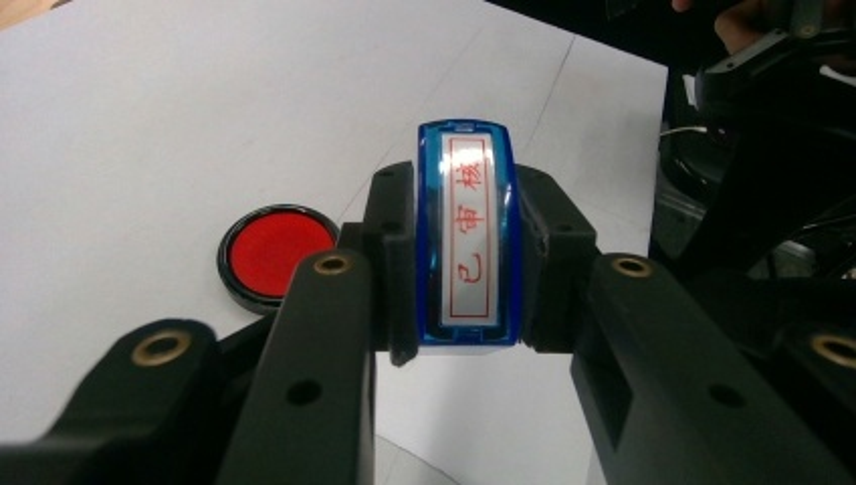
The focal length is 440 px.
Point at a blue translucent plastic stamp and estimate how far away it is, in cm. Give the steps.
Pixel: (467, 211)
Opposite edges: (468, 120), (468, 344)
Apparent size = 344 - 120 = 224 px
Physical size ≈ 4.4 cm
Depth = focal length × physical size / apparent size = 440 × 4.4 / 224 = 8.6 cm
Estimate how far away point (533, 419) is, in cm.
22.6
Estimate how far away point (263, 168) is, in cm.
29.1
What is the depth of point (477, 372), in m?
0.235
